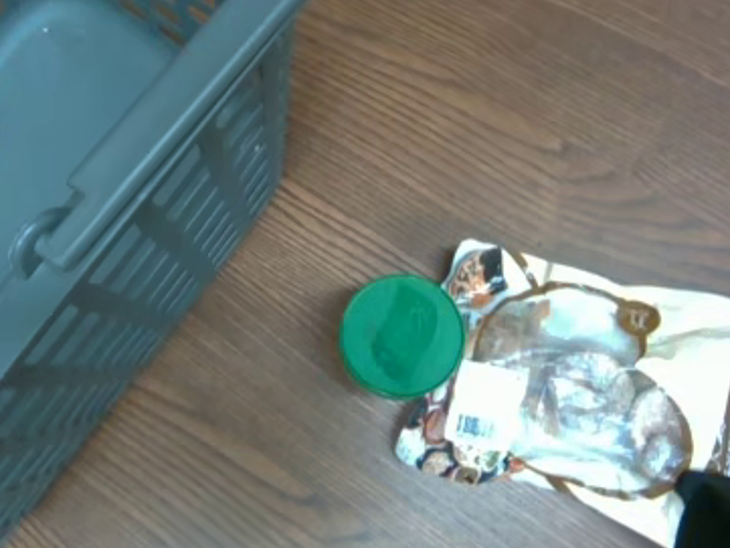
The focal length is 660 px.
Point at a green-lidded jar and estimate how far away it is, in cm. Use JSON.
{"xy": [403, 320], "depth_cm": 34.9}
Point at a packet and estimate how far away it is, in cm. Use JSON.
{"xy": [623, 385], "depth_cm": 41.0}
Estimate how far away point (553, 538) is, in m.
0.399
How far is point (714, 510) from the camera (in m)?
0.082
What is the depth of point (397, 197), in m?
0.445
